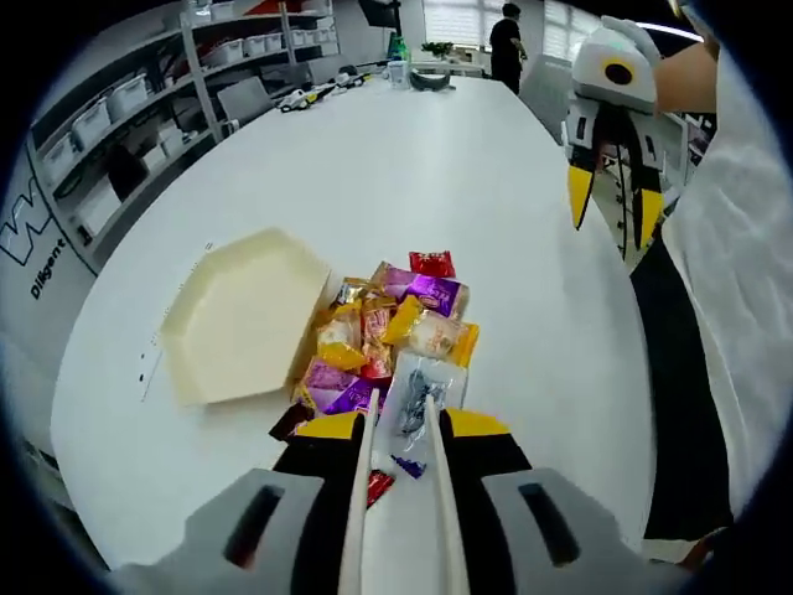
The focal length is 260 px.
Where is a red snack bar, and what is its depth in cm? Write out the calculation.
Location: (425, 263)
Edge pixels: (410, 265), (451, 263)
Span in the image = sqrt((451 - 410)^2 + (265 - 263)^2) = 41 px
Real span ≈ 4.1 cm
Distance from the camera = focal length * real span / span in the image = 260 * 4.1 / 41 = 26.0 cm
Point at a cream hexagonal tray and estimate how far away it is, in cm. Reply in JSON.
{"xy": [236, 325], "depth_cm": 23.5}
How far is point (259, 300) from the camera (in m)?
0.251
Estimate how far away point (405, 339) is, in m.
0.204
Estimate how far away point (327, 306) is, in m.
0.241
